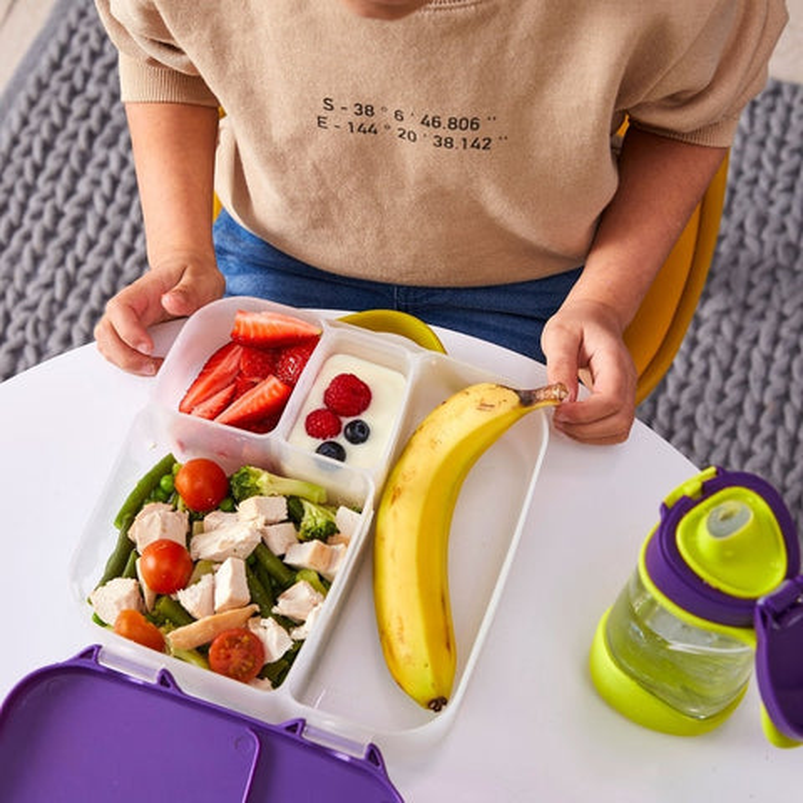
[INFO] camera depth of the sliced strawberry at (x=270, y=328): 32.6 inches
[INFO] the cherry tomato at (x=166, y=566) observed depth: 29.7 inches
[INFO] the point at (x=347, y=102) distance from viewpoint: 32.5 inches
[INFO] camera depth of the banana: 30.8 inches
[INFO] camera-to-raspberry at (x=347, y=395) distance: 31.6 inches
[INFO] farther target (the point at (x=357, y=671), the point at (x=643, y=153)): the point at (x=643, y=153)
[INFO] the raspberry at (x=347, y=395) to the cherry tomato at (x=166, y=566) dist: 5.3 inches
